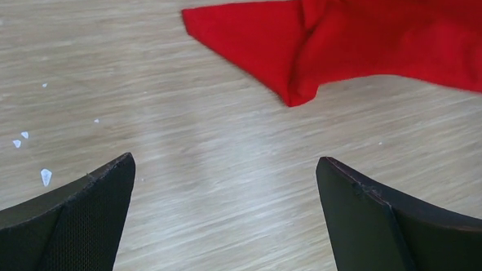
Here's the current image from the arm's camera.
Is the small white scrap seen at (45, 174) on the right-hand or left-hand side of the red cloth seen at (375, 20) in this picture? left
To get to the red cloth seen at (375, 20), what vertical direction in the photo does the small white scrap seen at (45, 174) need to move in? up
